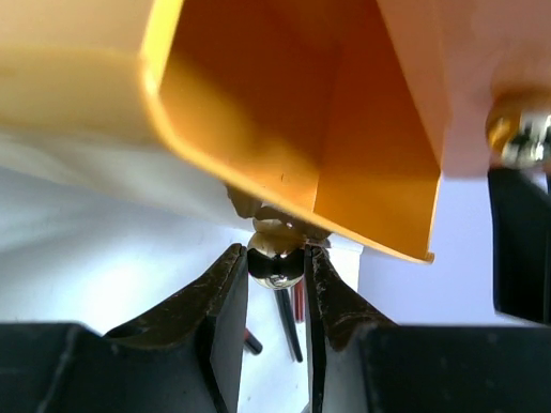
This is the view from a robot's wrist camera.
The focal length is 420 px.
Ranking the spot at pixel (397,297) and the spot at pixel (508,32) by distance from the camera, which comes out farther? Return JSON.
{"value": "spot at pixel (397,297)"}
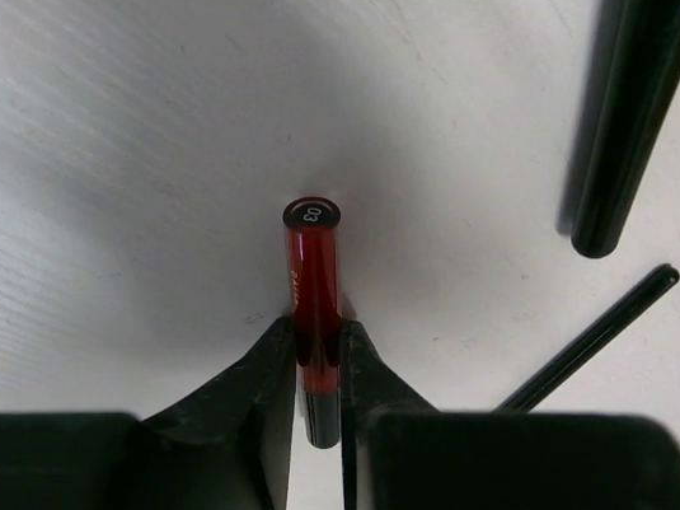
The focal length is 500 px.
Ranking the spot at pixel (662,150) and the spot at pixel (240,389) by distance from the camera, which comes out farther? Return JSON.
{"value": "spot at pixel (662,150)"}
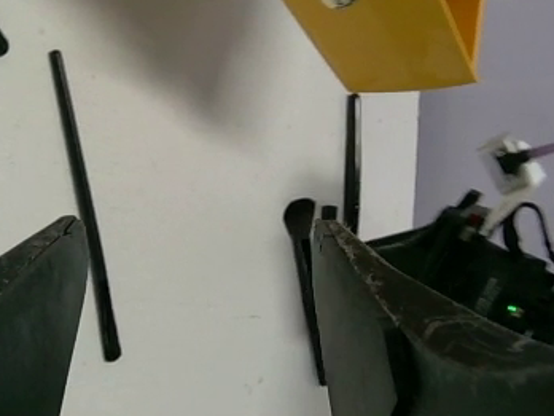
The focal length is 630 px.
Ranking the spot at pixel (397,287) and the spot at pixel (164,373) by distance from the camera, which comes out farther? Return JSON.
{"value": "spot at pixel (164,373)"}
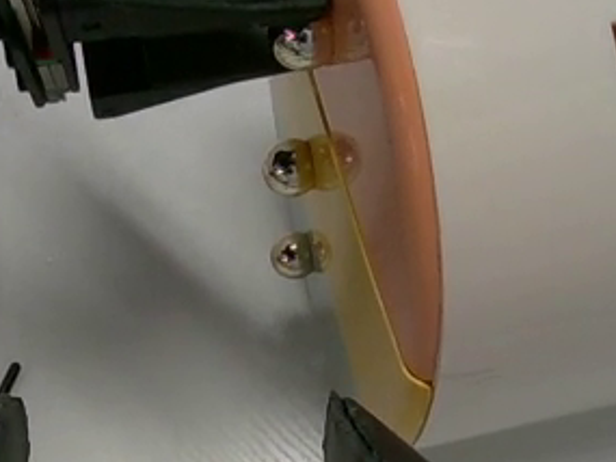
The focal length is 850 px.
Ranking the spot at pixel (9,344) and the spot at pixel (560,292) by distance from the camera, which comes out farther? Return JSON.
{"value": "spot at pixel (9,344)"}
